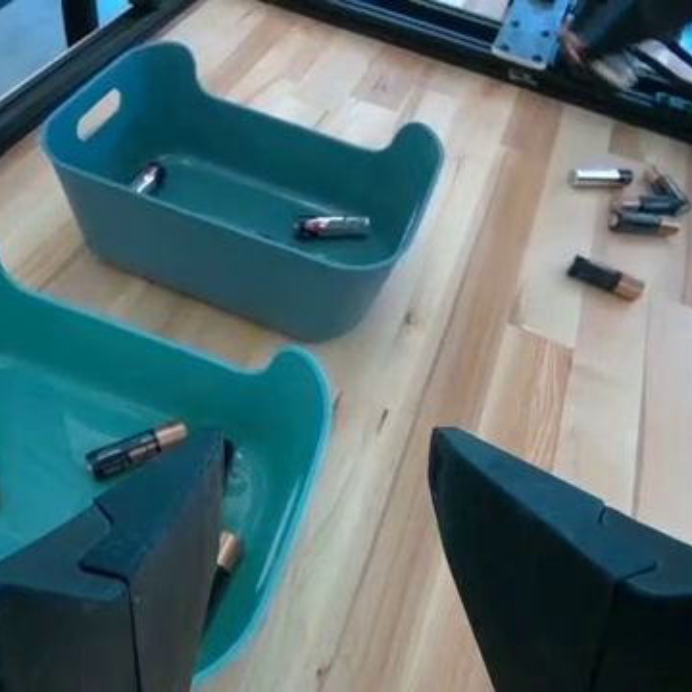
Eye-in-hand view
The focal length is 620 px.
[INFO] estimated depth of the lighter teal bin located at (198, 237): 0.316 m
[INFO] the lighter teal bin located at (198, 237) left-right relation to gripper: left
